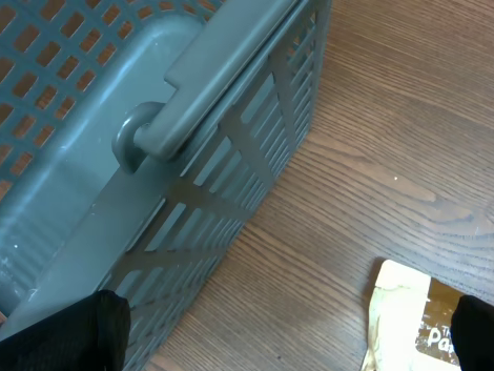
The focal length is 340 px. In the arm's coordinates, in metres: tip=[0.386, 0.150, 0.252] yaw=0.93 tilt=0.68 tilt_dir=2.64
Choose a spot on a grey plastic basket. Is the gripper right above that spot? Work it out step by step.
Grey plastic basket: at (61, 68)
Spot straight below the gripper: (312, 278)
Gap right in the picture ≈ -0.243 m
Gap up in the picture ≈ 0.199 m
Picture right, in the arm's axes = (cos(yaw), sin(yaw)) = (cos(0.93), sin(0.93)) = (0.598, 0.802)
Picture up, in the arm's axes = (-sin(yaw), cos(yaw)) = (-0.802, 0.598)
Move = gap right · picture right + gap up · picture up = -0.243 · (0.598, 0.802) + 0.199 · (-0.802, 0.598) = (-0.305, -0.076) m
New position = tip + move = (0.386, 0.150) + (-0.305, -0.076) = (0.081, 0.074) m
Length of the move = √((-0.305)² + (-0.076)²) = 0.314 m
Lined up (within 0.02 m)? 0.314 ≥ 0.02, so no
